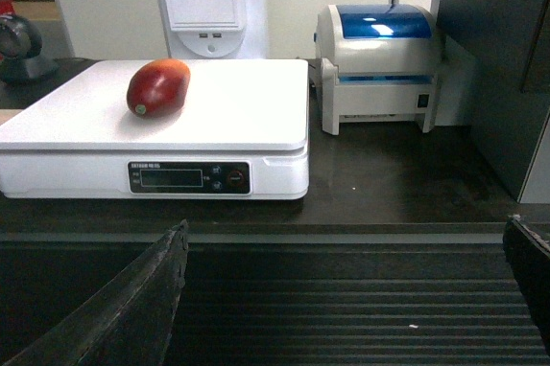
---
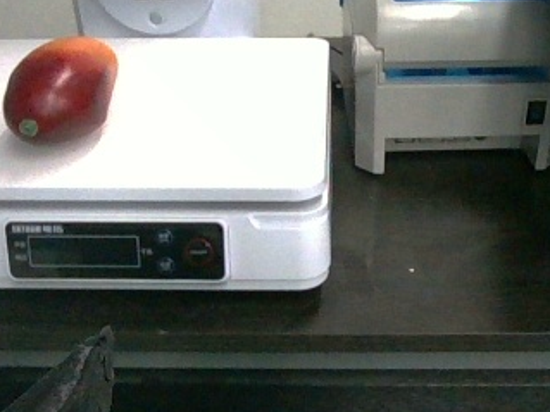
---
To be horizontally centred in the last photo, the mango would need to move right.
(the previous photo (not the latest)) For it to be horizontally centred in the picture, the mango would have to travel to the right.
